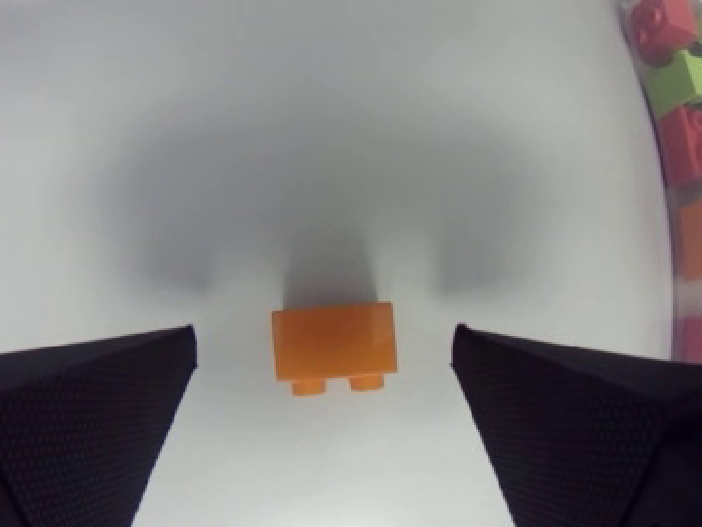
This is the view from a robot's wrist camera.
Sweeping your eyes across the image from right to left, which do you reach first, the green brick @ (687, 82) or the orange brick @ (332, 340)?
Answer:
the green brick
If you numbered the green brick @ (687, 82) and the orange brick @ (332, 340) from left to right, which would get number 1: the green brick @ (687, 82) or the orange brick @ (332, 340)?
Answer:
the orange brick
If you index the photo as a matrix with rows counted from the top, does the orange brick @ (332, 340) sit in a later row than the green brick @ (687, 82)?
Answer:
yes
